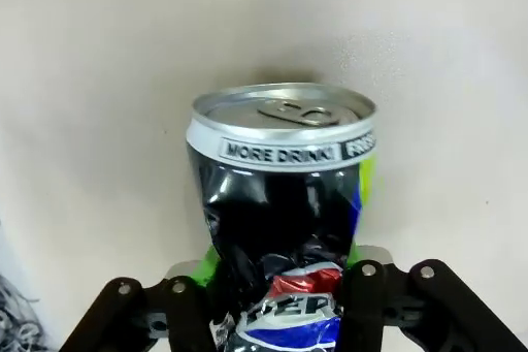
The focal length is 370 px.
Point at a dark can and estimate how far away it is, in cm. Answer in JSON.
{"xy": [283, 152], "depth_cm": 9.4}
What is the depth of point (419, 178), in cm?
14.0
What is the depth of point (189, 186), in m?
0.15
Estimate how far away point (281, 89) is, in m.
0.12
